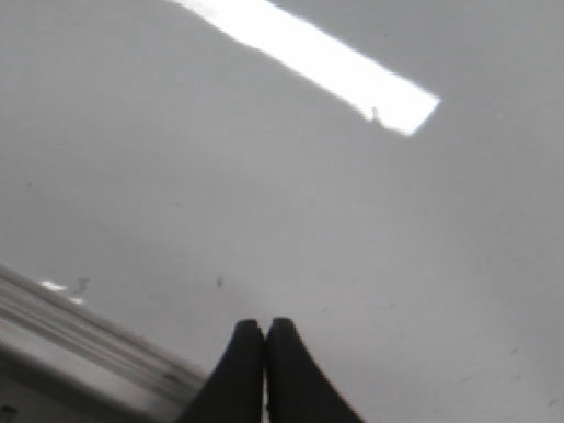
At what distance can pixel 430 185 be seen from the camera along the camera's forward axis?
7.56 inches

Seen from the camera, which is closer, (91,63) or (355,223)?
(91,63)

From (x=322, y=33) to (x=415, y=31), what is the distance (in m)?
0.035

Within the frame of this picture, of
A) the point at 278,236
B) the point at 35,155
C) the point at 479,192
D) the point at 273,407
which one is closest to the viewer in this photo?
the point at 273,407

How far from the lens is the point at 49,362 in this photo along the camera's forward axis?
0.479 ft

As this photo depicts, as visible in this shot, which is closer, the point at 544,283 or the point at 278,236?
the point at 278,236

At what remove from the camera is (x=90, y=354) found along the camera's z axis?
0.492 feet

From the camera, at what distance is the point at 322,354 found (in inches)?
7.08

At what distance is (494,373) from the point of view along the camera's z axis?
19.9cm

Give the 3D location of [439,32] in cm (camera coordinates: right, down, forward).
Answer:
(5.6, -6.4, 19.5)

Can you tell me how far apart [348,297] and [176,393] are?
6.4 centimetres

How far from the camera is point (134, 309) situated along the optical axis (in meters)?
0.161

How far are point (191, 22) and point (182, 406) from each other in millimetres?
117

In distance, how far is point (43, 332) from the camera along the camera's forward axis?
0.147 metres

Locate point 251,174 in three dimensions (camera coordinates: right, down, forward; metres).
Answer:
(-0.010, -0.012, 0.175)

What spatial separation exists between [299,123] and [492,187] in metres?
0.076

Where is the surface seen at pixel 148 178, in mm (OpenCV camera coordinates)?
(-42, -10, 166)

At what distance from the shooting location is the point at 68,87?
0.159m

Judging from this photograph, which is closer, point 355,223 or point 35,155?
point 35,155

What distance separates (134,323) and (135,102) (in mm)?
67

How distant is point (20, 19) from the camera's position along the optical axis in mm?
156

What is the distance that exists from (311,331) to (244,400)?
0.326ft

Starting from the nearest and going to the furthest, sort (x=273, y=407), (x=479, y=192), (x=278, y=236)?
1. (x=273, y=407)
2. (x=278, y=236)
3. (x=479, y=192)
